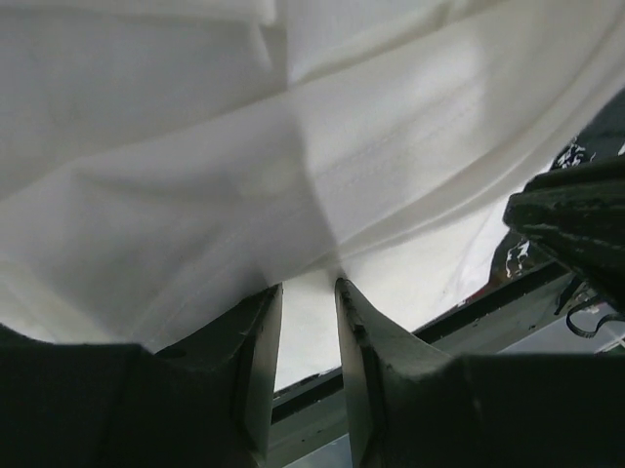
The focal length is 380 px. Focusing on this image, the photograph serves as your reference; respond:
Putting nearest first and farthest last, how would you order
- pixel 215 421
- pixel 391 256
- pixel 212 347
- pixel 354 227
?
pixel 215 421
pixel 212 347
pixel 354 227
pixel 391 256

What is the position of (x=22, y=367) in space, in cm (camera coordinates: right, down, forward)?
(-2.6, 1.1, 3.3)

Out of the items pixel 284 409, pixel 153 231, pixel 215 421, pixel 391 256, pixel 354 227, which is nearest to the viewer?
pixel 215 421

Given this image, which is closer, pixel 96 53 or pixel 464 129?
pixel 96 53

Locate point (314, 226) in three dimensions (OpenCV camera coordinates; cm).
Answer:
(0.0, -0.3, 11.3)

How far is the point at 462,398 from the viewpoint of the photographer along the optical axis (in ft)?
0.11

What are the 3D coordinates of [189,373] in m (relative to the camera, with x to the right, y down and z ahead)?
(-0.014, 0.015, 0.043)

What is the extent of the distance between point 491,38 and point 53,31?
101 mm

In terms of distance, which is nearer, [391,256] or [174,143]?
[174,143]

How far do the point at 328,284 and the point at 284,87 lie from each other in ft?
0.28

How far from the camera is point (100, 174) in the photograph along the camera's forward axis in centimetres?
8.5

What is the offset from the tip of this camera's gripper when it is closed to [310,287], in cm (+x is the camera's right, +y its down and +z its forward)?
(0.0, 0.0, 0.2)

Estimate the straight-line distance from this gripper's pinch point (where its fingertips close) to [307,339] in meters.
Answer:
0.04

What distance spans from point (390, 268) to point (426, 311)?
5.7 cm

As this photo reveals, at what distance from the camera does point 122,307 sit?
0.360 feet

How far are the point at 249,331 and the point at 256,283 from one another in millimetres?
32

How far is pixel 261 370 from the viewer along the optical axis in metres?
0.09

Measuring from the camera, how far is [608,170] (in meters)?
0.10

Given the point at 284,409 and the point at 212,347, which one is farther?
the point at 284,409

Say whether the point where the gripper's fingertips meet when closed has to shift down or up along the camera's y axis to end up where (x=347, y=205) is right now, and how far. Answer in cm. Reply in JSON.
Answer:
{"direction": "up", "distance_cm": 2.9}

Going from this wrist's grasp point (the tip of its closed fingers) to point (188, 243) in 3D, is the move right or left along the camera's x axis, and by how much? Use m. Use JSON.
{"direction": "left", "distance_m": 0.032}

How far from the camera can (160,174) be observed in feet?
0.29

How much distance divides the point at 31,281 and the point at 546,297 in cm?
39.1

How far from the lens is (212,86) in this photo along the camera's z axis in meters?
0.09

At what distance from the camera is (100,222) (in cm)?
9.1

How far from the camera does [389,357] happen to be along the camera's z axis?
74 mm

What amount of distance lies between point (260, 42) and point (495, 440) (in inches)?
3.18
